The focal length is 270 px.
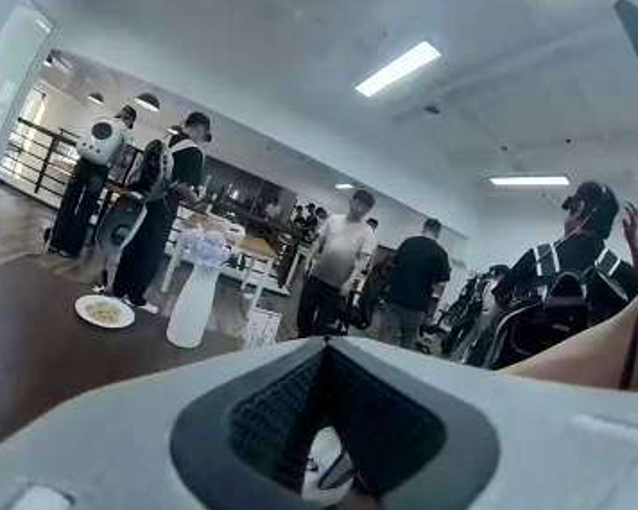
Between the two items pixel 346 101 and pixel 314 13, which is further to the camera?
pixel 346 101

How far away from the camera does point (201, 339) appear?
76.5 cm

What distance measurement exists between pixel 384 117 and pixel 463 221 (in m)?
2.619

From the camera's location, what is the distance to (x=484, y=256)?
461.9 centimetres

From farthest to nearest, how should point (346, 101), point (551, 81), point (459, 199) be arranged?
point (459, 199), point (346, 101), point (551, 81)

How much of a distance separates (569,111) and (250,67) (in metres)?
4.139

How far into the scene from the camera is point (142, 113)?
448.2 cm

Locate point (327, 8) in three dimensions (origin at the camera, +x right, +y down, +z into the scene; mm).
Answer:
(69, -2851, 2347)

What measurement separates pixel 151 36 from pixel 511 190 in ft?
21.102

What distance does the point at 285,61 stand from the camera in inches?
128.19

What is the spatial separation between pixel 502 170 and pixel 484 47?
258.2 centimetres

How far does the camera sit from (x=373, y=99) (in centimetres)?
374.0

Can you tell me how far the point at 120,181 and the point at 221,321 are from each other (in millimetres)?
1831

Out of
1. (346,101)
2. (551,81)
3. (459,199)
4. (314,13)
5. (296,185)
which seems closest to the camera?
(551,81)

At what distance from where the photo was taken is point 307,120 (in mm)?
3615

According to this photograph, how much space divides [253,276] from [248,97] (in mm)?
2645

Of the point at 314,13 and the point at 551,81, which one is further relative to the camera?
the point at 314,13

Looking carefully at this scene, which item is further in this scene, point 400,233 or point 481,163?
point 400,233

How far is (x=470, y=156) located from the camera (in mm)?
4070

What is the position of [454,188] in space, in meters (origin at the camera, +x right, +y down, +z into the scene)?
(2.616, -1.223, 4.742)

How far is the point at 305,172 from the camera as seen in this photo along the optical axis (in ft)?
17.776

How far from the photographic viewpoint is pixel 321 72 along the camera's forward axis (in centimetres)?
344.8

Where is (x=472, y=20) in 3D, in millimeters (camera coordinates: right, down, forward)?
(1491, -2213, 1772)
